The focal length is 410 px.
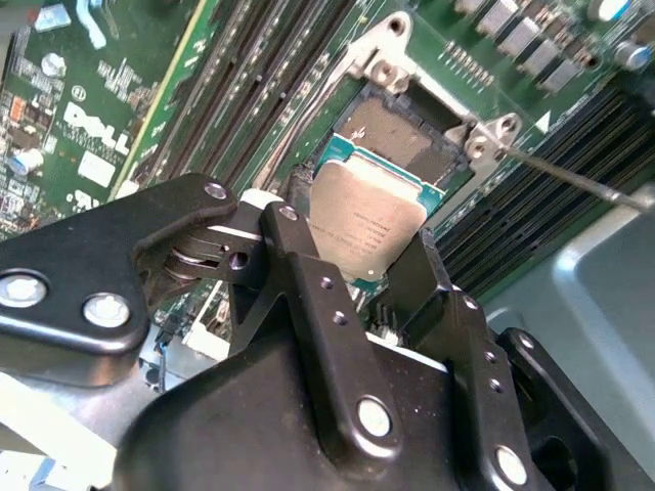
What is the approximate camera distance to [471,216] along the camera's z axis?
0.172 m

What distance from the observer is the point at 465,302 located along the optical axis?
0.119m

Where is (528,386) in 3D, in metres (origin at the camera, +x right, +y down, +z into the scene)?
(0.053, 0.037, 0.105)

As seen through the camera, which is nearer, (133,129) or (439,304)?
(439,304)

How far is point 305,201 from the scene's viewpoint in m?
0.125

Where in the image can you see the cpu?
[362, 229]

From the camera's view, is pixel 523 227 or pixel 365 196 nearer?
pixel 365 196

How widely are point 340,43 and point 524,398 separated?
4.83 inches

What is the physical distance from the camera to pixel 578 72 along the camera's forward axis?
5.50 inches

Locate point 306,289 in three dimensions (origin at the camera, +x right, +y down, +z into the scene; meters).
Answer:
(-0.004, 0.009, 0.080)

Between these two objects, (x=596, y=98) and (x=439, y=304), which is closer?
(x=439, y=304)

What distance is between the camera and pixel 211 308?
211 millimetres

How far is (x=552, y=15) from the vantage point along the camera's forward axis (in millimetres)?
131

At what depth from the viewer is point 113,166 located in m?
0.169

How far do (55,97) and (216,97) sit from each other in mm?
64

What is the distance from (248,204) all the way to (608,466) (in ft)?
0.346

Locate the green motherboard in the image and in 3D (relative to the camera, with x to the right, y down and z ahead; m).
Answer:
[92, 124], at (-0.092, -0.047, 0.158)

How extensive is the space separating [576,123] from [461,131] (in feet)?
0.134

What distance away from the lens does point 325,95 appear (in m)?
0.148
